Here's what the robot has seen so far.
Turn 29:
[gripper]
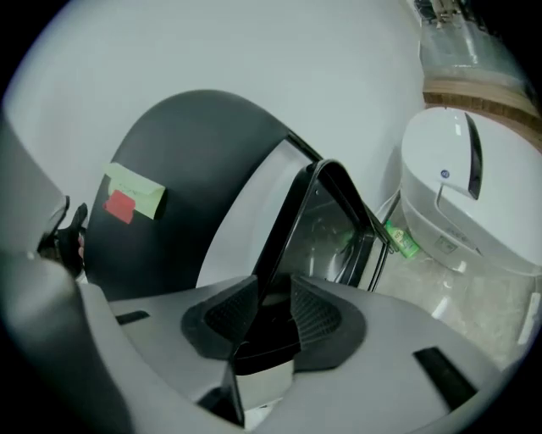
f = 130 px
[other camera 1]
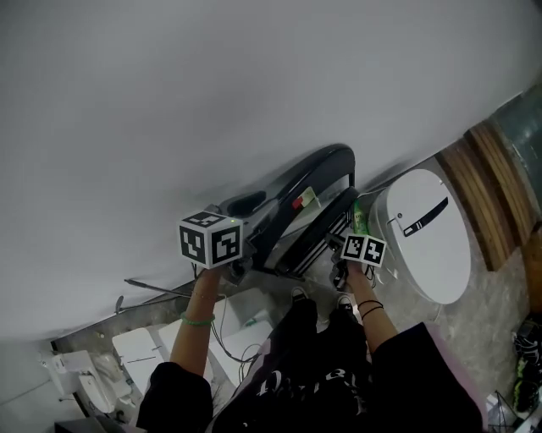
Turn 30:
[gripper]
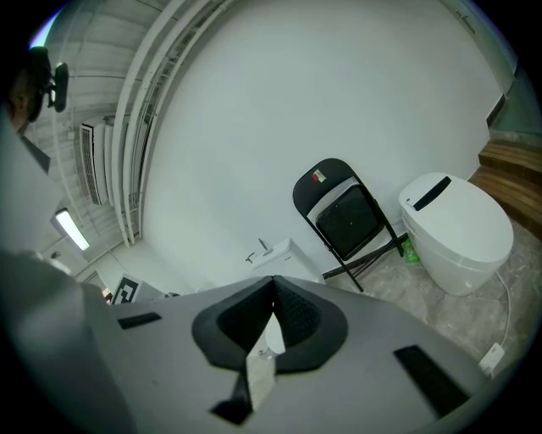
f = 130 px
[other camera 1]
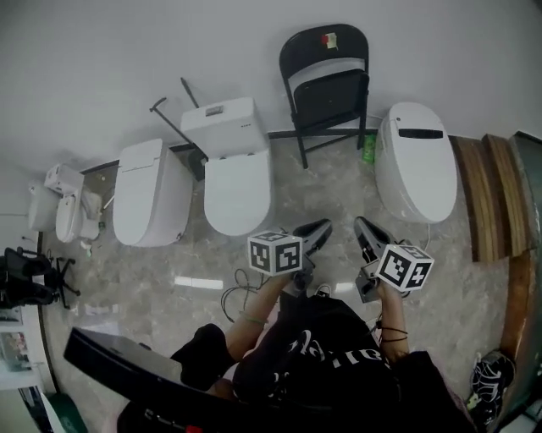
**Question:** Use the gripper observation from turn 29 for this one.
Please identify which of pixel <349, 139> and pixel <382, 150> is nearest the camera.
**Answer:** pixel <349, 139>

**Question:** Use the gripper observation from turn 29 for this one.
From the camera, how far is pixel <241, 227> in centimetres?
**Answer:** 28.8 cm

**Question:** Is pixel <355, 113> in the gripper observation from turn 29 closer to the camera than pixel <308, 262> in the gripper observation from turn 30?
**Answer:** yes

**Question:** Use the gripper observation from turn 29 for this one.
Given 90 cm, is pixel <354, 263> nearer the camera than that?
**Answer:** yes

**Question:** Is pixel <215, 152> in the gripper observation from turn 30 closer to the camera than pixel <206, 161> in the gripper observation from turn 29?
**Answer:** no

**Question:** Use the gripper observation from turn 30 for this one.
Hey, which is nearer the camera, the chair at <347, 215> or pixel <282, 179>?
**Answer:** the chair at <347, 215>

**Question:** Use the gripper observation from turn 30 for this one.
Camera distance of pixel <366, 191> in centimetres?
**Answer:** 72.5 cm

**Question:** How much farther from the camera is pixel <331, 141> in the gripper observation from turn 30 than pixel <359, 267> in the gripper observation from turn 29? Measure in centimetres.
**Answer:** 35.2 cm

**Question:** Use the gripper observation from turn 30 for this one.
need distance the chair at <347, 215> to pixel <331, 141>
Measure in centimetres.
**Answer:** 50.5 cm

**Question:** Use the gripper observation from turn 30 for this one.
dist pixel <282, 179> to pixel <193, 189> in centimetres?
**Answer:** 98.8 cm

